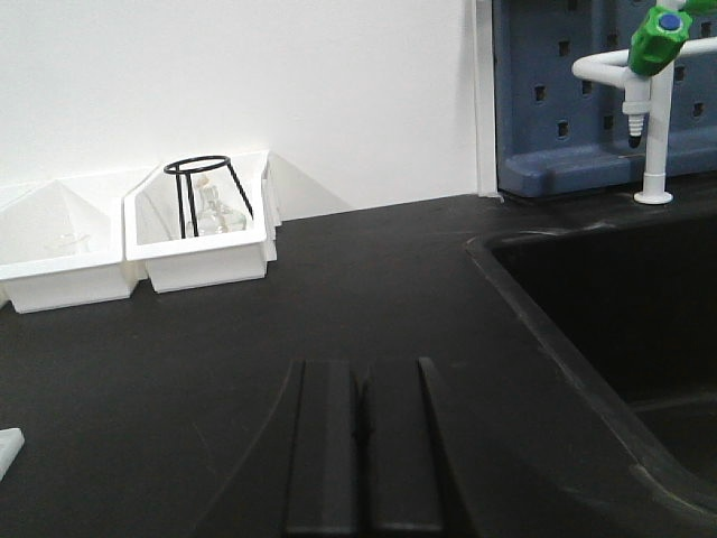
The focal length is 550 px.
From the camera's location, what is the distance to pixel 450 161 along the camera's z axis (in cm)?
87.2

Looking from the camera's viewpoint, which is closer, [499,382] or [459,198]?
[499,382]

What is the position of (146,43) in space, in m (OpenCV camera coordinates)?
(-0.292, -0.285, 0.765)

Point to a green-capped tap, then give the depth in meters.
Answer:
(652, 46), 0.486 meters

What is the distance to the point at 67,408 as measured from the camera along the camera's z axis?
0.466 m

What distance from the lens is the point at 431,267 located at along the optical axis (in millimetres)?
642

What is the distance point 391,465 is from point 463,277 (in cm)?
53.6

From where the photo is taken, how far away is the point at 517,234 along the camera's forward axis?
2.300 ft

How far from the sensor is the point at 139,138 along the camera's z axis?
80.9 cm

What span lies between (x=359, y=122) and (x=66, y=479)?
60.5cm

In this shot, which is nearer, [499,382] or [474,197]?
[499,382]

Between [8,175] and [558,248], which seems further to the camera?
[8,175]

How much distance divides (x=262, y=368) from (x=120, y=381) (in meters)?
0.128

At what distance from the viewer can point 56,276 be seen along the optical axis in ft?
2.082

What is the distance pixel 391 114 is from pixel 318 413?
2.558 ft

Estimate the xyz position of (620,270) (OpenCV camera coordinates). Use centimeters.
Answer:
(32.9, 2.5, 70.5)

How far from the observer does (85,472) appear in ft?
1.283

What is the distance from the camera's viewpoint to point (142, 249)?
0.625 meters

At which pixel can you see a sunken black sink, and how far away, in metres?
(605,304), 0.720 metres
